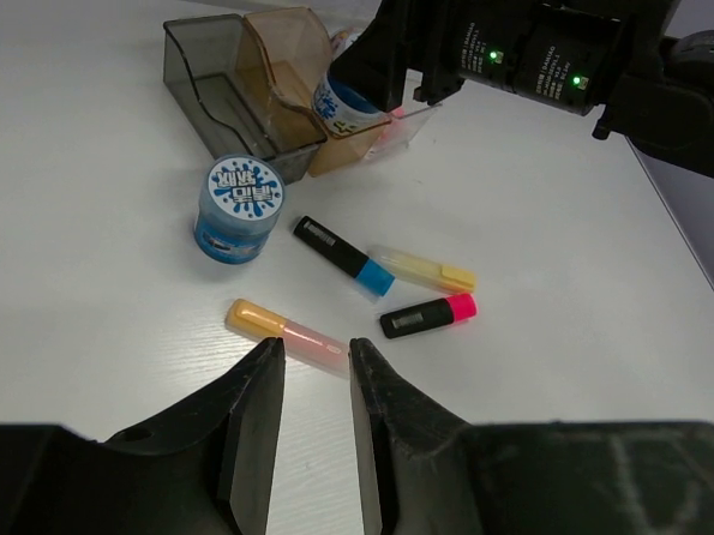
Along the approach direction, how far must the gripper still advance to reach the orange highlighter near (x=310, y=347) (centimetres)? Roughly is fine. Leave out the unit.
13
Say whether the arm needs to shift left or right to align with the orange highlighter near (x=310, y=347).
left
